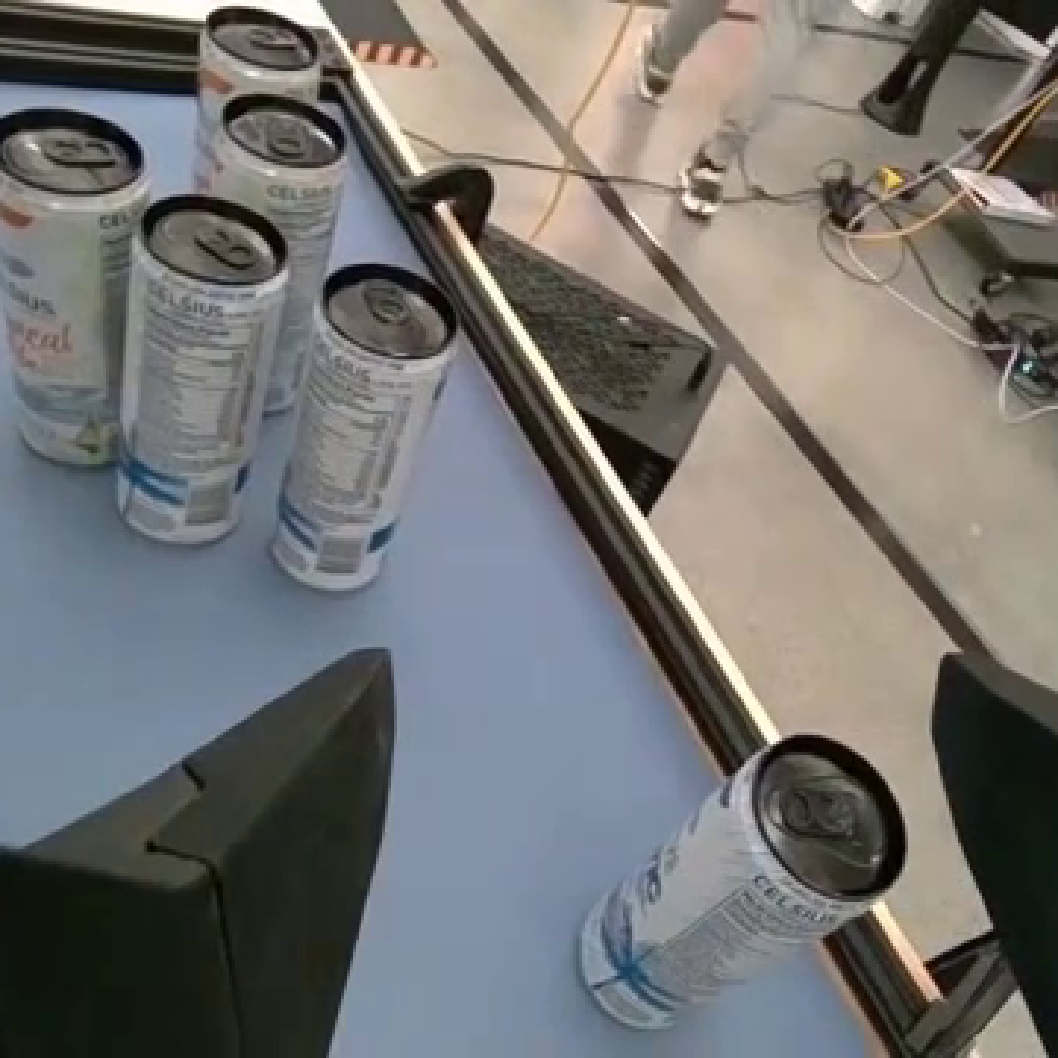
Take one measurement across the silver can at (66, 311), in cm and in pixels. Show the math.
True size: about 15.7 cm
Opposite edges: (66, 113), (66, 462)
Size in the image = 462 - 113 = 349 px
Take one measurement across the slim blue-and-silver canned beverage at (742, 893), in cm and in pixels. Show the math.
True size: about 5.2 cm
Opposite edges: (680, 828), (795, 950)
Size in the image = sqrt((795 - 680)^2 + (950 - 828)^2) = 168 px
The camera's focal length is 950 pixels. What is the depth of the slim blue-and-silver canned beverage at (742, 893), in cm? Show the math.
Distance from the camera = focal length * true size / size in the image = 950 * 5.2 / 168 = 29.4 cm
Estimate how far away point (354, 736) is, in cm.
8.5
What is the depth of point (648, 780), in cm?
46.0
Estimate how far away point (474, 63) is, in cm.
279.6
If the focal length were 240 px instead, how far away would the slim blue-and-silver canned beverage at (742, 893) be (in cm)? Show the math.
Distance from the camera = focal length * true size / size in the image = 240 * 5.2 / 168 = 7.4 cm
